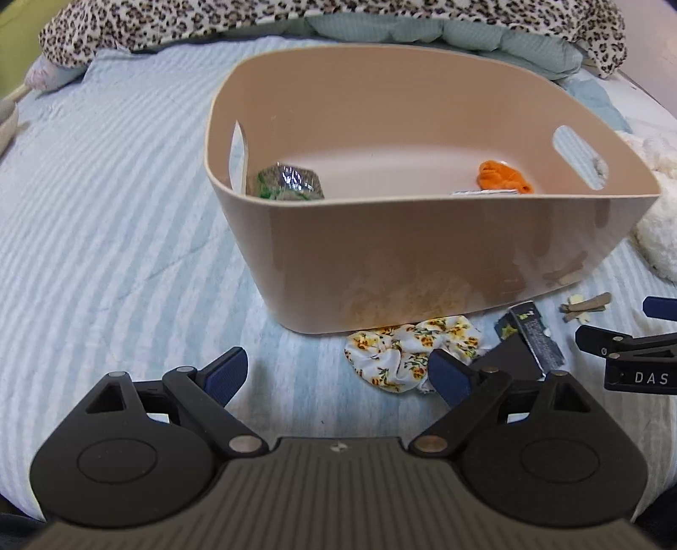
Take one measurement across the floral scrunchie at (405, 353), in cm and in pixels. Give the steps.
Real span: about 3.9 cm
Edge pixels: (408, 324), (420, 390)
Apparent span = sqrt((420 - 408)^2 + (390 - 324)^2) = 67 px
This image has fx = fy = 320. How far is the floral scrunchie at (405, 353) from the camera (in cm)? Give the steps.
Depth = focal length * real span / apparent span = 320 * 3.9 / 67 = 18.6 cm
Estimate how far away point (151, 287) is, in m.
0.20
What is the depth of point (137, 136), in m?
0.31
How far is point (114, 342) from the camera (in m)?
0.17
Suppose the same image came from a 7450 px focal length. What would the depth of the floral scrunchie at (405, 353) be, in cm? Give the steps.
Depth = focal length * real span / apparent span = 7450 * 3.9 / 67 = 433.7 cm
